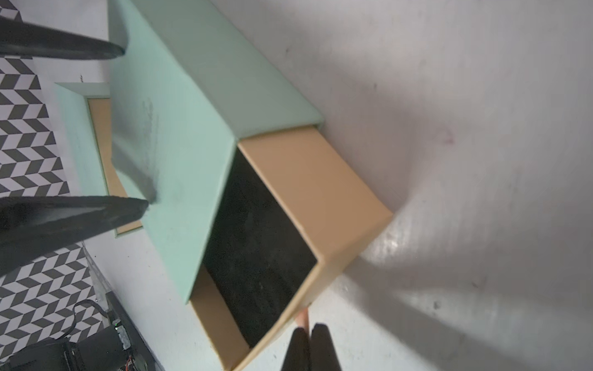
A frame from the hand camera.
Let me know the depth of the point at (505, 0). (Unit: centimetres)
5.7 cm
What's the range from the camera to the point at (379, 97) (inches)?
3.1 in
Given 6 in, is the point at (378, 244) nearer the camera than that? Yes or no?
yes
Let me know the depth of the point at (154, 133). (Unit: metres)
0.107 m
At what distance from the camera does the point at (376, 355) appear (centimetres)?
10.1 cm
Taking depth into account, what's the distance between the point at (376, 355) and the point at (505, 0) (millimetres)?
101 mm
